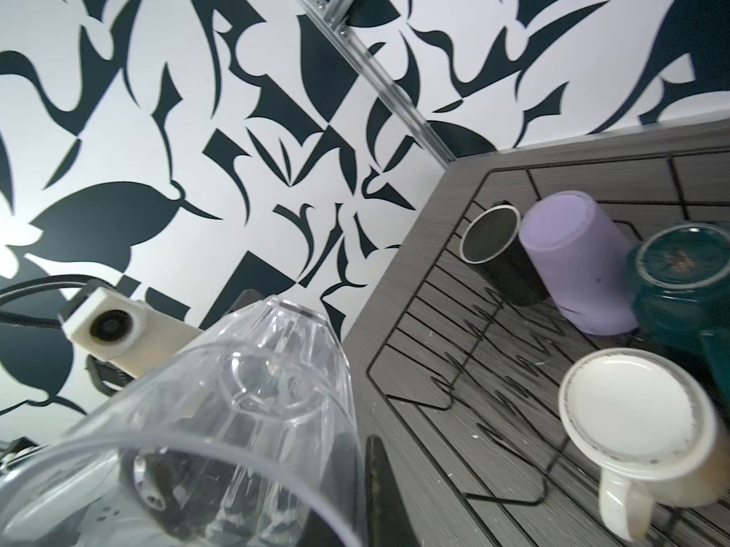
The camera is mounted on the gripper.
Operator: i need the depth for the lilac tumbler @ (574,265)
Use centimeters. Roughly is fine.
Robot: 27 cm
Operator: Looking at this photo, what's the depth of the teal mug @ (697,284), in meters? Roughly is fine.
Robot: 0.19 m
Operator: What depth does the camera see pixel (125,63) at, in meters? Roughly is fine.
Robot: 0.54 m
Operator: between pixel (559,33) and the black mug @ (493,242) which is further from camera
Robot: Pixel (559,33)
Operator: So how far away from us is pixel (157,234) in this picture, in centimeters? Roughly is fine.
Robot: 61 cm
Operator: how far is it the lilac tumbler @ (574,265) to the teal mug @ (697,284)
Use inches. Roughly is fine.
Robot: 3 in
